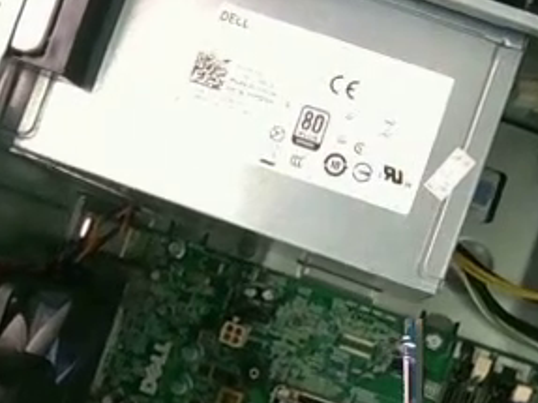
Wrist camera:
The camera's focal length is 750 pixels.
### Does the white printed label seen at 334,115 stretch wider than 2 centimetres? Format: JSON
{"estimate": true}

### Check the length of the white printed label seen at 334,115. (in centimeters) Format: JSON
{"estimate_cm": 8}

